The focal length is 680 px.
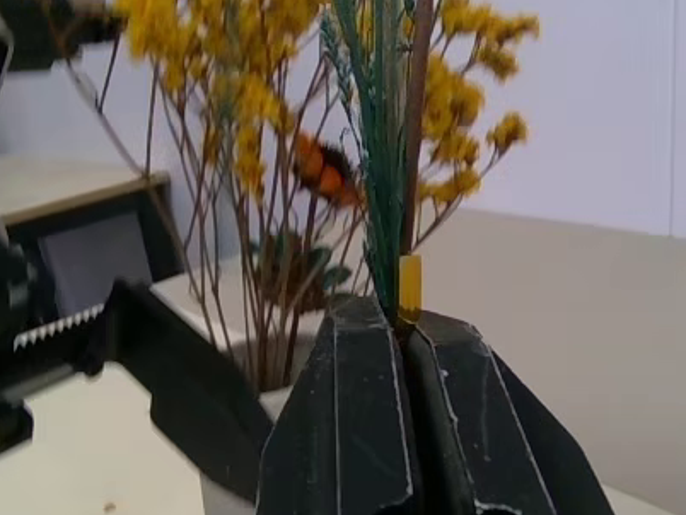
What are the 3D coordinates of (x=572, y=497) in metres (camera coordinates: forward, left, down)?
(0.061, -0.021, 0.022)

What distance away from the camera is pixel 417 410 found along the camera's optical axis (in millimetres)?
74

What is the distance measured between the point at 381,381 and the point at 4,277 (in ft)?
0.32

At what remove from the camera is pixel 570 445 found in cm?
6.6

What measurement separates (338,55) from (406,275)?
0.04 m

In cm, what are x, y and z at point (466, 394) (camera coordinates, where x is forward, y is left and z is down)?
(6.9, -1.3, 1.4)

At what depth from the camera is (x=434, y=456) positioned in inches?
2.62

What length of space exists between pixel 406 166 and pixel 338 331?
2.5cm

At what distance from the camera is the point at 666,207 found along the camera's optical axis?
65.0 cm

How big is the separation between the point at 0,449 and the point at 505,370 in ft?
0.44

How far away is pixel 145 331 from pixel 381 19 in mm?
100

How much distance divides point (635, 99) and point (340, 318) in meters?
0.64

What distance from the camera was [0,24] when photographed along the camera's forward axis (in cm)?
12.3

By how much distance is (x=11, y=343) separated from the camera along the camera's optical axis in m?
0.15

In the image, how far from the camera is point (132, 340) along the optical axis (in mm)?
163

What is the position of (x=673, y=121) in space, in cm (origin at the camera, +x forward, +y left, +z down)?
(62.4, -30.6, -12.6)

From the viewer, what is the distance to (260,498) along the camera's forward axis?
0.203 feet

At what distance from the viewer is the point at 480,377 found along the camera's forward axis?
72 mm
